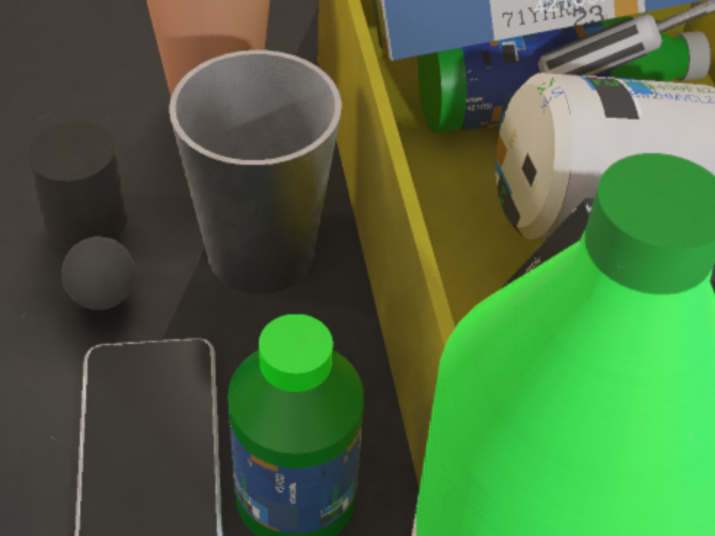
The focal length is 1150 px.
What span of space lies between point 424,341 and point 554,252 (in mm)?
69

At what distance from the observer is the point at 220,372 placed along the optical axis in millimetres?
605

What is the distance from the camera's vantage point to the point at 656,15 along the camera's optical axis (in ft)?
2.587

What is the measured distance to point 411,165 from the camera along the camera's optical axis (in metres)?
0.707

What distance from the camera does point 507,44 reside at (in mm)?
687

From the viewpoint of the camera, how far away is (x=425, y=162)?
2.328 feet

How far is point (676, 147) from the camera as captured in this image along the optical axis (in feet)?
1.889

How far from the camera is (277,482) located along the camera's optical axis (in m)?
0.497

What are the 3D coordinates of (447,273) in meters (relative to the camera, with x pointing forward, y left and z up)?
(0.652, -0.051, -0.003)

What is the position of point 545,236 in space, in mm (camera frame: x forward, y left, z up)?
(593, -96, 16)

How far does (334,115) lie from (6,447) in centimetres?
23.4

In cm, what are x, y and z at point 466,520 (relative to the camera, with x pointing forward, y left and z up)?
(32.2, -3.0, -7.0)

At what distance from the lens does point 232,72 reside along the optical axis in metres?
0.604

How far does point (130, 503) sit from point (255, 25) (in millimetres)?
290

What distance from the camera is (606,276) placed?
26.8 cm
